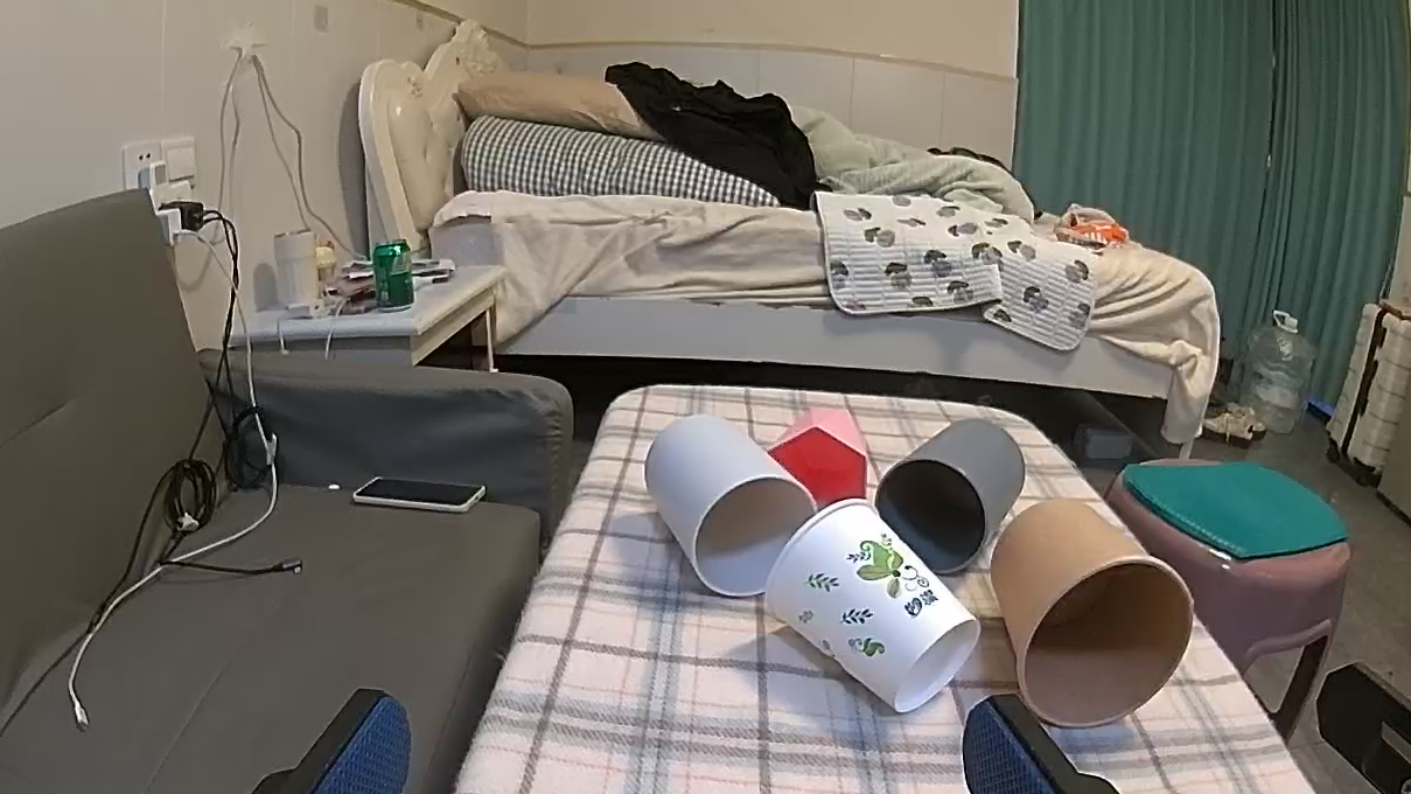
(1) Which is it in the photo: is the white cup @ column 850, row 583 to the left or to the right of the brown paper cup @ column 1096, row 614?
Solution: Left
(2) Is the width of the white cup @ column 850, row 583 small enough for fingers that open to 3 cm?
Solution: No
(3) Holding the camera still, in which sideways direction must the grey cup @ column 947, row 498 be moved to be centred in the image?
Solution: Left
